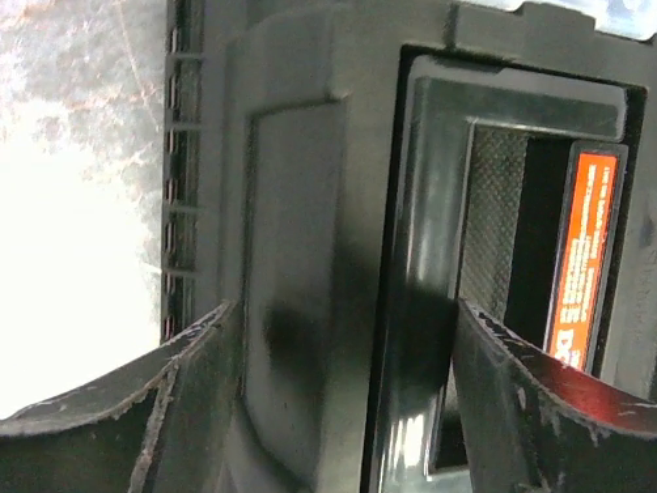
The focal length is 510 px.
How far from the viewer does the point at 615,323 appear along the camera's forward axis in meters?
0.153

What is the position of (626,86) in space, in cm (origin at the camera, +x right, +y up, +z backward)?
(8.4, 4.5, -14.0)

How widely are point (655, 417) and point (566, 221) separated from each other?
8.4 cm

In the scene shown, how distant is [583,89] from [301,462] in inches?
4.86

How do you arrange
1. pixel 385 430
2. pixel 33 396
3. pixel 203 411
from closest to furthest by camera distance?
pixel 203 411 < pixel 385 430 < pixel 33 396

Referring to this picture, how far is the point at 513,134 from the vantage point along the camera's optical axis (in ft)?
0.464

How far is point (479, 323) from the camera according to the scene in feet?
0.401

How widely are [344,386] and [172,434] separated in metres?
0.048

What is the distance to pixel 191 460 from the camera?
0.335 feet

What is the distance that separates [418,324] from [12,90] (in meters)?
0.251

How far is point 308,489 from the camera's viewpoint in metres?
0.131

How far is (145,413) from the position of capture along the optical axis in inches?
3.13

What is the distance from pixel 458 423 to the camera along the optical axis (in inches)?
5.88

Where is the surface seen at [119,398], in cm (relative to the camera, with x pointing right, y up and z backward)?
(-3.3, -2.4, -8.3)

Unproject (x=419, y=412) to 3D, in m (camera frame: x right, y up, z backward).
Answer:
(0.024, -0.044, -0.135)

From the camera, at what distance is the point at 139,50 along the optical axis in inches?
11.12

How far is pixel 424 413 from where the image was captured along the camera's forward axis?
0.445 ft

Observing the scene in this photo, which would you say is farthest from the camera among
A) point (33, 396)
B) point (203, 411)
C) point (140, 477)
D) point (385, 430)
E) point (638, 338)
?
point (33, 396)

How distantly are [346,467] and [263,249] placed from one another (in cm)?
6.3

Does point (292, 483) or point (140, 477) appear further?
point (292, 483)

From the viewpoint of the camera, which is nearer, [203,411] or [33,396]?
[203,411]

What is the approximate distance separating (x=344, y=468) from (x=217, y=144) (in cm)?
10.9
